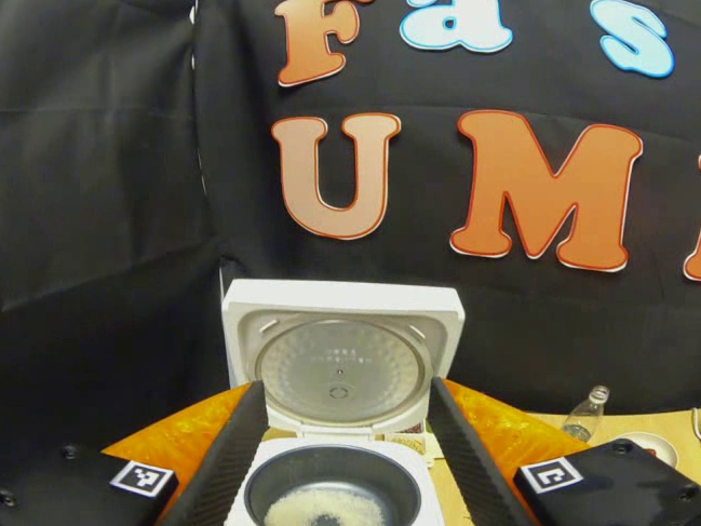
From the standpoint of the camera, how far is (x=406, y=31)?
1.835 feet

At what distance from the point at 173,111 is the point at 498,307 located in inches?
37.10

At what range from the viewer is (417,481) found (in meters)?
0.34

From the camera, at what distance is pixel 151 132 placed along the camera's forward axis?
0.68 metres

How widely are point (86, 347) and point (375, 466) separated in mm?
602

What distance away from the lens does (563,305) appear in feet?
1.87

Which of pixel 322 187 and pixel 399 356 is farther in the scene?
pixel 322 187

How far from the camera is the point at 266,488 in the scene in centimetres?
35.6

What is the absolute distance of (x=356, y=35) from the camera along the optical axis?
0.61 metres

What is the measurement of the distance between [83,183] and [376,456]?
73.9 cm

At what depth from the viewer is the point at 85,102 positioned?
487 millimetres

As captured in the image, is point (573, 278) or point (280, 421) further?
point (573, 278)

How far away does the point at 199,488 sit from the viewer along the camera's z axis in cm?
6.6

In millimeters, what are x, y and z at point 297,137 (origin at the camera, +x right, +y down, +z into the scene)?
(-123, -333, 754)

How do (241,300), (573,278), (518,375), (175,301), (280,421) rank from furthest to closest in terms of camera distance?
(175,301)
(518,375)
(573,278)
(280,421)
(241,300)

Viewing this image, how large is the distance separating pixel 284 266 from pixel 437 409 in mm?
826

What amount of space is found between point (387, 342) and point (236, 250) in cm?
74.1

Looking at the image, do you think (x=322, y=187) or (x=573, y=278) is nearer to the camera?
(x=573, y=278)

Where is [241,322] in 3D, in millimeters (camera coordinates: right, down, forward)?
(-107, 67, 324)

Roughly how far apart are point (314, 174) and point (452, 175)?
31.8cm

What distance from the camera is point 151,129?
67.9cm

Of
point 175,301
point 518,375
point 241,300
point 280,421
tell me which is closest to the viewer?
point 241,300

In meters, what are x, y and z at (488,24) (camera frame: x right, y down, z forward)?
(0.277, -0.519, 0.476)
